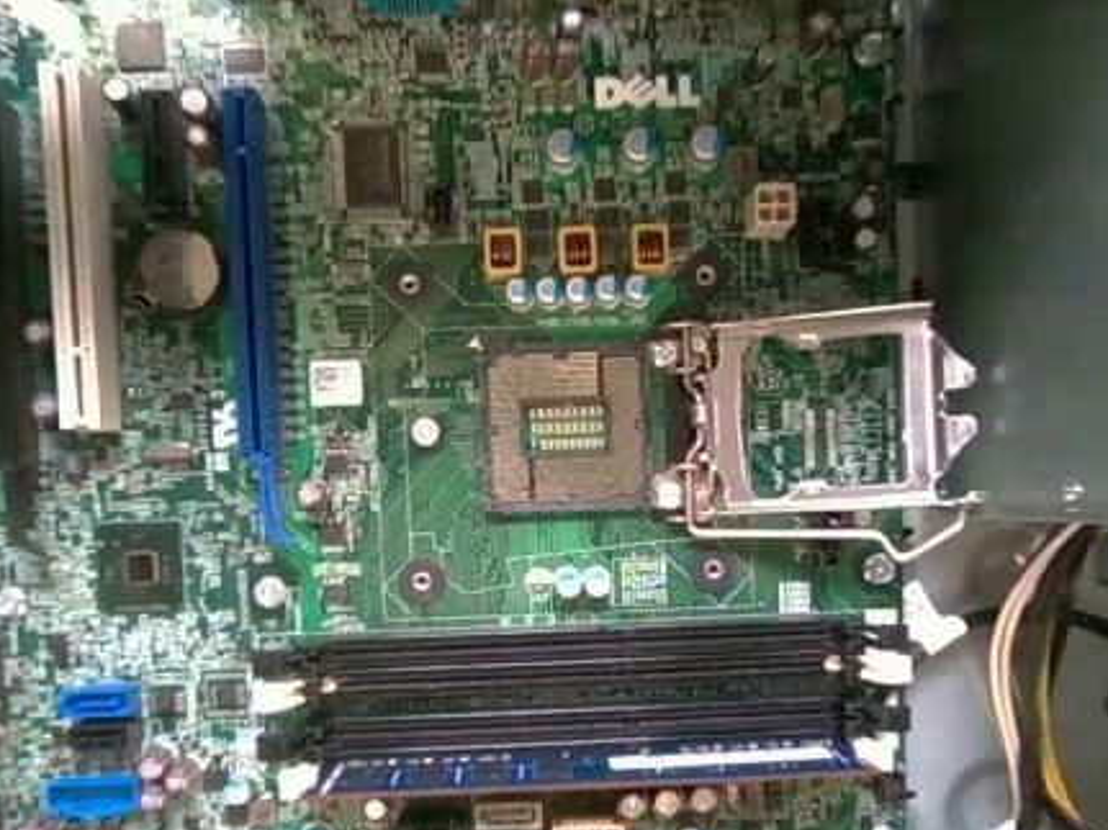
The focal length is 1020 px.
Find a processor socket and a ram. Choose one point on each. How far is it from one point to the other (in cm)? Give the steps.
Processor socket: pixel (579, 427), depth ≈ 25.9 cm
Ram: pixel (579, 769), depth ≈ 24.5 cm
Difference across the image ≈ 8.4 cm
Depth difference = 25.9 - 24.5 = 1.4 cm
Total distance = sqrt(difference across the image^2 + depth difference^2) = sqrt(8.4^2 + 1.4^2) = 8.5 cm
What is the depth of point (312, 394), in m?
0.257
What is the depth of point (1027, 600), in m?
0.259
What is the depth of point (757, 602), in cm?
26.4
